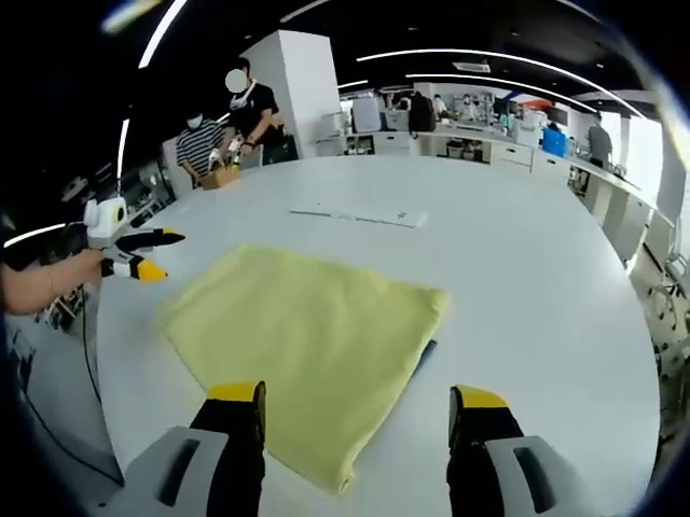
The direct distance between the garment seen at <307, 334> and the cardboard box seen at <221, 178> works out to 125.2 cm.
The depth of the garment seen at <307, 334> is 22.0 cm.
From the viewpoint of this photo, the cardboard box seen at <221, 178> is 104.2 cm away.
In this image, the depth of the strip seen at <361, 215> is roughly 42.1 cm.
The depth at the surface at <243, 248> is 39.8 cm.
In camera coordinates, the surface at <536, 350> has a depth of 16.3 cm.
The surface at <246, 375> appears at a camera distance of 19.3 cm.
